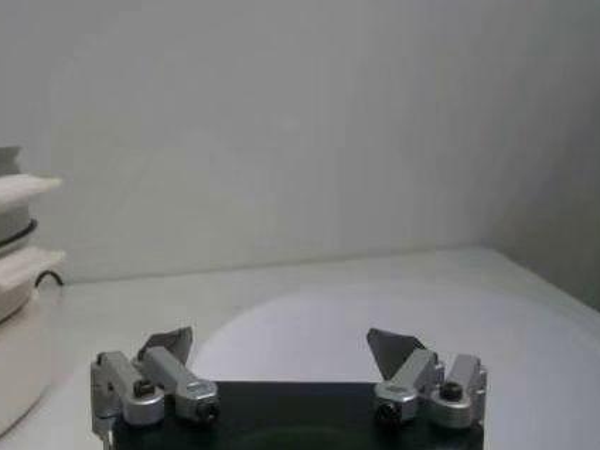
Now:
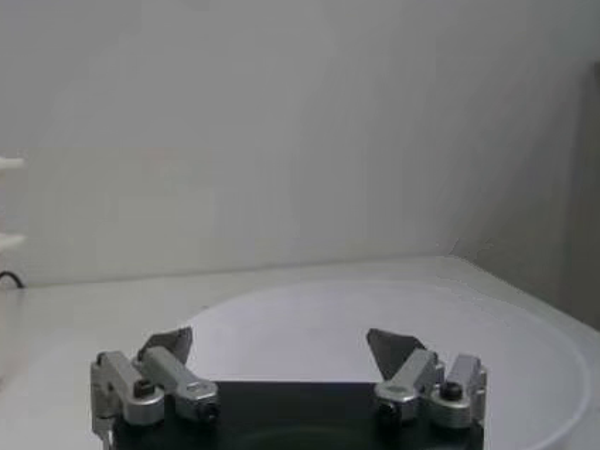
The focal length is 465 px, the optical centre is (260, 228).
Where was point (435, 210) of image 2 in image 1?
[468, 203]
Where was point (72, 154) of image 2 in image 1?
[105, 157]
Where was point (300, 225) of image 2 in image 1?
[331, 222]
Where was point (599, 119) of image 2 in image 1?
out of view
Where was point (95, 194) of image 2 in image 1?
[128, 195]
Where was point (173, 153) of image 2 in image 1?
[203, 153]
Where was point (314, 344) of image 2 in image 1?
[348, 350]
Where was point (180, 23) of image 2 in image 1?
[207, 22]
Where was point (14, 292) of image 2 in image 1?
[55, 290]
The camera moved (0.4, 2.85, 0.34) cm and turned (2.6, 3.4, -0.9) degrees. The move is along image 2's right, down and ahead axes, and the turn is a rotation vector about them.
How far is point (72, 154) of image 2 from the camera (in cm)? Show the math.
In image 1: (105, 157)
Lens distortion: small
Corrected for the turn = (105, 157) rotated by (-2.6, -3.4, 0.9) degrees = (76, 174)
Parallax in y = 174 − 154 = 20 px
Pixels from centre = 174 − 228 = -54 px
Depth = (focal length × move down − pixels from centre × move ahead) / parallax = (465 × 2.85 − (-54) × 0.34) / 20 = (1325.25 − (-18.36)) / 20 = 1343.61 / 20 = 67.2 cm
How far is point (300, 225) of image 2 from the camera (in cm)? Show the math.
In image 1: (331, 222)
Lens distortion: small
Corrected for the turn = (331, 222) rotated by (-2.6, -3.4, 0.9) degrees = (303, 244)
Parallax in y = 244 − 225 = 19 px
Pixels from centre = 244 − 228 = 16 px
Depth = (focal length × move down − pixels from centre × move ahead) / parallax = (465 × 2.85 − 16 × 0.34) / 19 = (1325.25 − 5.44) / 19 = 1319.81 / 19 = 69.5 cm
